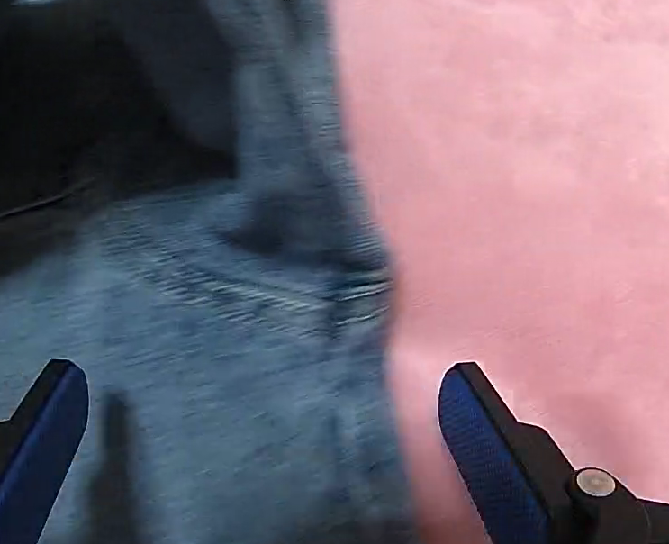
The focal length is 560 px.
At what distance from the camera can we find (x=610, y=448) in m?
0.134

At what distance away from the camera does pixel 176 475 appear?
13.7 cm

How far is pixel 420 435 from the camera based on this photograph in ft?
0.458

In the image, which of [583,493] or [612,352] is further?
[612,352]

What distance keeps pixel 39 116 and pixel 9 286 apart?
0.059m

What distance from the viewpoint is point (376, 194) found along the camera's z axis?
15.5 centimetres

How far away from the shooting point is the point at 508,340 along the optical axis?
14.3 centimetres

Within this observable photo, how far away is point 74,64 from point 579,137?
0.169 meters

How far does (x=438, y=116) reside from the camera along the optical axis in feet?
0.523

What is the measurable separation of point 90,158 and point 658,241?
18.0cm

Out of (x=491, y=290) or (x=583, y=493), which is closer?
(x=583, y=493)

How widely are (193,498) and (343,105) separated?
0.121 meters

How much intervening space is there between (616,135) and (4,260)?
0.200 m

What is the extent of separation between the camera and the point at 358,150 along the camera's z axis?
0.518ft

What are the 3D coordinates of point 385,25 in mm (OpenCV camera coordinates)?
(19, -80, 169)

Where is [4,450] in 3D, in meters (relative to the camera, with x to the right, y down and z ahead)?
(-0.054, 0.031, 0.077)

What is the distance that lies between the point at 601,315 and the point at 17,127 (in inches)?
7.63

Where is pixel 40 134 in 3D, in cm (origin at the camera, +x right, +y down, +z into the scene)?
(-9.7, -4.5, 16.2)

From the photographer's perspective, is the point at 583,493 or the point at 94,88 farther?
the point at 94,88

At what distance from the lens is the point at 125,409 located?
0.144m

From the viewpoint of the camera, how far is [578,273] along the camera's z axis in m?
0.146
